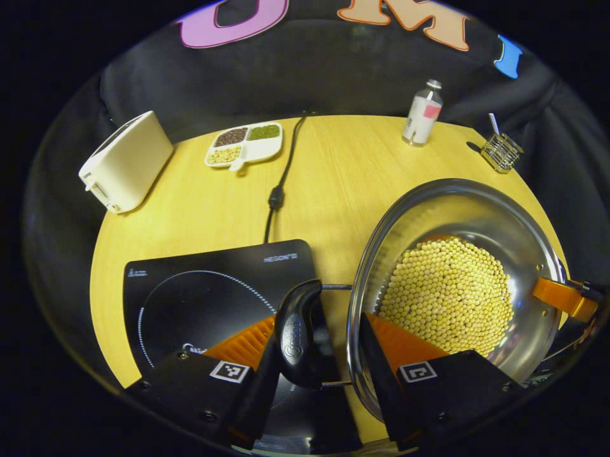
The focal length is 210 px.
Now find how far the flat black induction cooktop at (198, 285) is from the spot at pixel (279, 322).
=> About 0.138 m
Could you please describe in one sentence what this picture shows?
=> A robot gripper is at the handle of a metal pot filled with yellowish beans, beside a black cooktop on a wooden table that also has a white toaster, a divided tray and a bottle on it.
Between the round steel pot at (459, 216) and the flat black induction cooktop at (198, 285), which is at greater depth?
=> The flat black induction cooktop
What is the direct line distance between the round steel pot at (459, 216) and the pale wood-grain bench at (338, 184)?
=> About 0.199 m
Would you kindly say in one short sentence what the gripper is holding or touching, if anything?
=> The gripper is at the black handle of a metal pot.
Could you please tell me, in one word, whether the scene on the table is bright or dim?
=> Bright
